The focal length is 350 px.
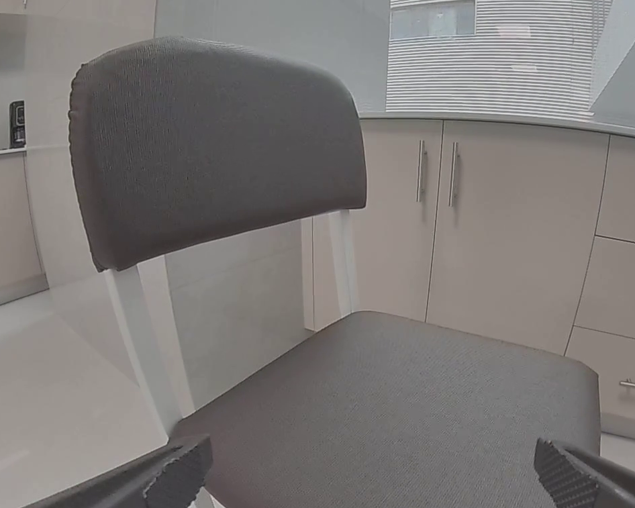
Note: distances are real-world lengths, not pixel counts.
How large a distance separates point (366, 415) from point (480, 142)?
0.657 m

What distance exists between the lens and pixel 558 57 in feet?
3.154

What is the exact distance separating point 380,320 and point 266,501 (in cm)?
32.4

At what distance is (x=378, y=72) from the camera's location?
4.153 feet

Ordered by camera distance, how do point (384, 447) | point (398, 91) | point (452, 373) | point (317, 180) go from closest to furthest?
point (384, 447) → point (452, 373) → point (317, 180) → point (398, 91)

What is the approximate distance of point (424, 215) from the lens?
0.834m

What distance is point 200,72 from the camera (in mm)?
300

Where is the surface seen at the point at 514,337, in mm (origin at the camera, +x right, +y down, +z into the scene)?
(490, 209, 766)

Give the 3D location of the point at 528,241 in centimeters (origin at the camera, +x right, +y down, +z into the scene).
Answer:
(47.6, -3.4, 69.9)

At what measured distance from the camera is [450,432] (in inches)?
10.90

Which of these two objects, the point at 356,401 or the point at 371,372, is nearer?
the point at 356,401

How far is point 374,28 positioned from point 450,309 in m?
1.064

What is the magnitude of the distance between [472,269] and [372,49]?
3.038 ft

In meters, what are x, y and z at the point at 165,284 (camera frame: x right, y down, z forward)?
(-0.324, 0.062, 0.717)

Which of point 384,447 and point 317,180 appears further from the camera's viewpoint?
point 317,180

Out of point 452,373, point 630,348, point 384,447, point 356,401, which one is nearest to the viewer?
point 384,447

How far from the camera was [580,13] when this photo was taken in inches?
34.16

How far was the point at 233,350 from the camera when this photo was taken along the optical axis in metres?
0.902

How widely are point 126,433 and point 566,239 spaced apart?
120.2 centimetres

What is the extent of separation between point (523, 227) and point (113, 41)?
39.70 inches

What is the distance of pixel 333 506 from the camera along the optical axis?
216 mm

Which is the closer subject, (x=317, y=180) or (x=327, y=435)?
(x=327, y=435)

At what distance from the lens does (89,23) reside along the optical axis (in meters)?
0.724
